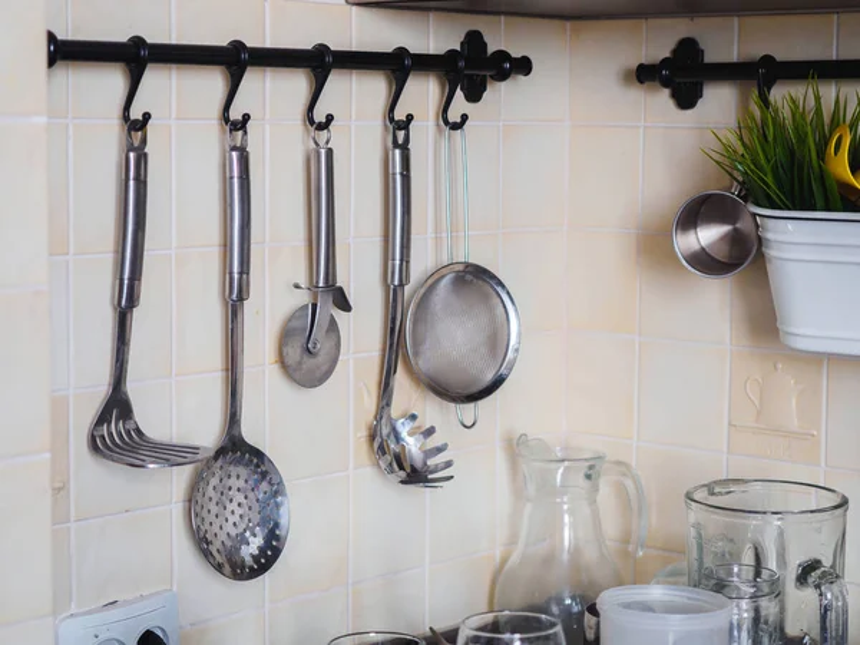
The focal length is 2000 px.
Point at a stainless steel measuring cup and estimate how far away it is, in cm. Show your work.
Pixel: (715, 234)
Edge pixels: (711, 277), (720, 191)
Span in the image = √((720 - 711)² + (277 - 191)²) = 86 px
True span ≈ 7.3 cm
Distance from the camera = focal length × true span / span in the image = 2000 × 7.3 / 86 = 169.8 cm
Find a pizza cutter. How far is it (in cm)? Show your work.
Pixel: (324, 288)
Edge pixels: (310, 386), (330, 131)
Span in the image = √((330 - 310)² + (386 - 131)²) = 256 px
True span ≈ 20.7 cm
Distance from the camera = focal length × true span / span in the image = 2000 × 20.7 / 256 = 161.7 cm
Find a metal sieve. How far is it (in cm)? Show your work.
Pixel: (463, 320)
Edge pixels: (449, 128), (466, 426)
Span in the image = √((466 - 449)² + (426 - 128)²) = 298 px
True span ≈ 25.5 cm
Distance from the camera = focal length × true span / span in the image = 2000 × 25.5 / 298 = 171.1 cm
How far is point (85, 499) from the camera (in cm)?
150.8
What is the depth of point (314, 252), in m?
1.60
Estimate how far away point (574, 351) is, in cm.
184.3
